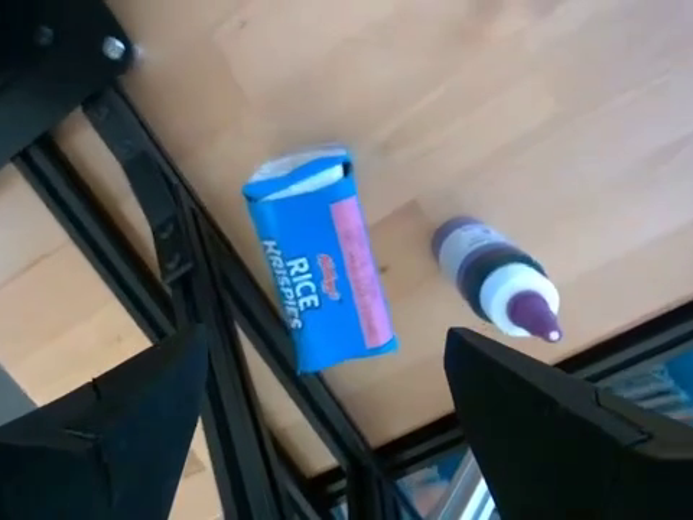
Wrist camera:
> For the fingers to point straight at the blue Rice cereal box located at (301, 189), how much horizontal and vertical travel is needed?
0.4 centimetres left and 2.6 centimetres up
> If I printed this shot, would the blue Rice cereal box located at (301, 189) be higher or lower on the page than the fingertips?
higher
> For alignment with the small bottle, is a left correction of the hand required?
no
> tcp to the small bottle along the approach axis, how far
7.9 centimetres
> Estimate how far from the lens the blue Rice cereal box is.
15.1 centimetres
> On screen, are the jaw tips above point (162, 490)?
yes
